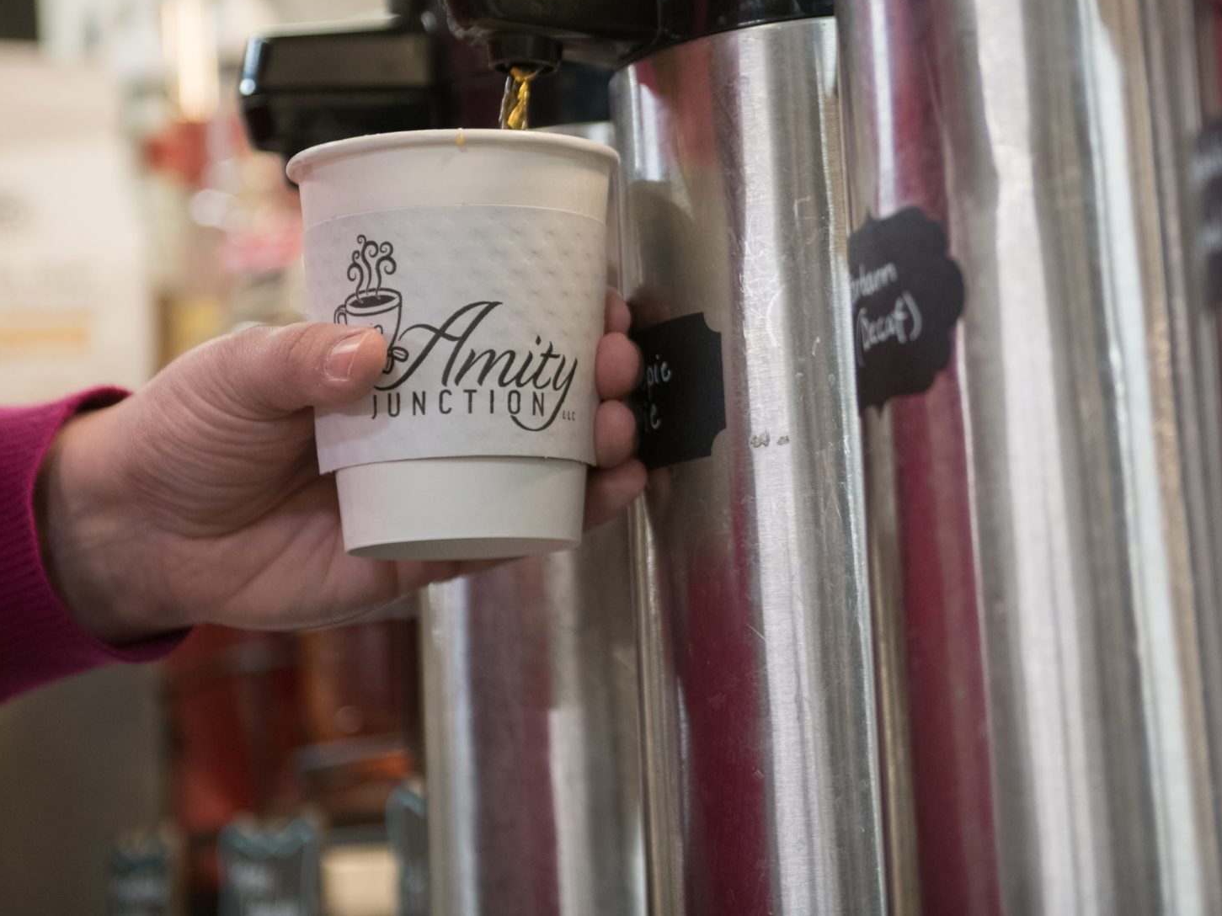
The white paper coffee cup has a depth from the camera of 94.2 cm.
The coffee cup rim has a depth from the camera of 94.0 cm.
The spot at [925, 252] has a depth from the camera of 85.8 cm.
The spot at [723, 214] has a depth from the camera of 97.6 cm.
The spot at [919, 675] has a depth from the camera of 85.2 cm.
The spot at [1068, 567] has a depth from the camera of 82.5 cm.
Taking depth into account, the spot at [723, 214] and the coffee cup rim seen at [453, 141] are 8.6 cm apart.
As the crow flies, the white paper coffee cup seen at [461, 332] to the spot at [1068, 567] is 21.0 cm.
